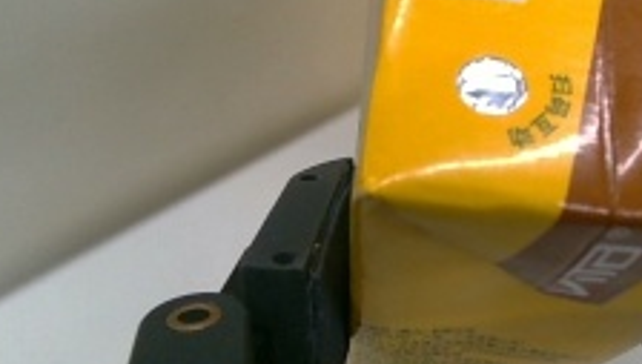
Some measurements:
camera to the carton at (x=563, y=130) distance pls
Approximately 5.6 cm
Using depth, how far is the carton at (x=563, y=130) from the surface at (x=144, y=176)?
Approximately 12.1 cm
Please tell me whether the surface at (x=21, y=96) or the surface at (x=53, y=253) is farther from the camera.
The surface at (x=53, y=253)
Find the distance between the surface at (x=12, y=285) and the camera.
Approximately 15.9 cm
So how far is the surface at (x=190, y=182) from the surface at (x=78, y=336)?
Approximately 4.5 cm
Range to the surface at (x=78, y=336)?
Approximately 15.4 cm
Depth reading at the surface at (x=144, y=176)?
Approximately 15.8 cm
